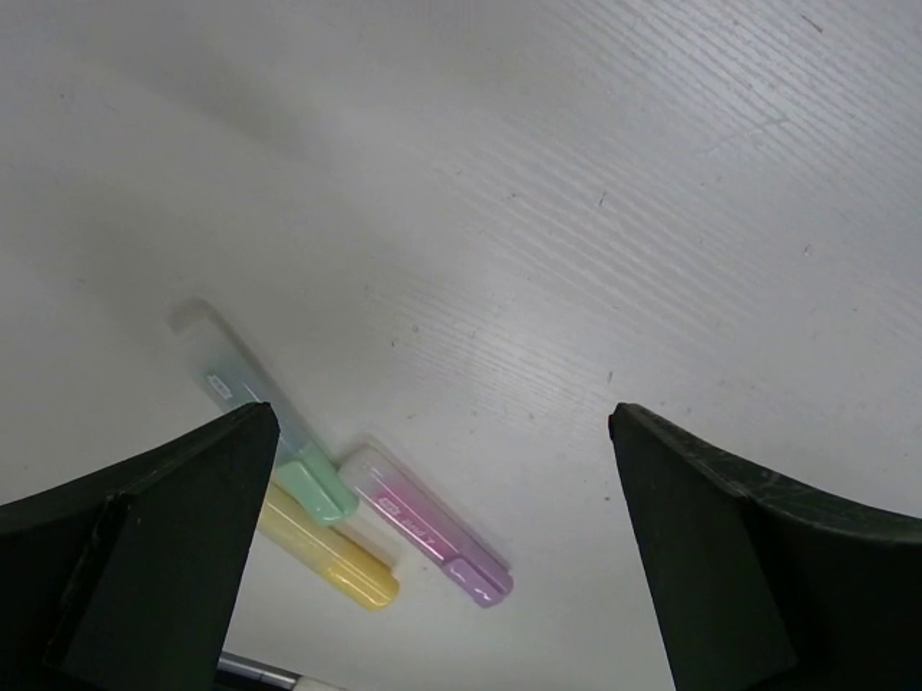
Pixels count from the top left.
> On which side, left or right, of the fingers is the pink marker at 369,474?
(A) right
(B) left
B
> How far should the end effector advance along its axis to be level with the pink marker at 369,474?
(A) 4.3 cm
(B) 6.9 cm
A
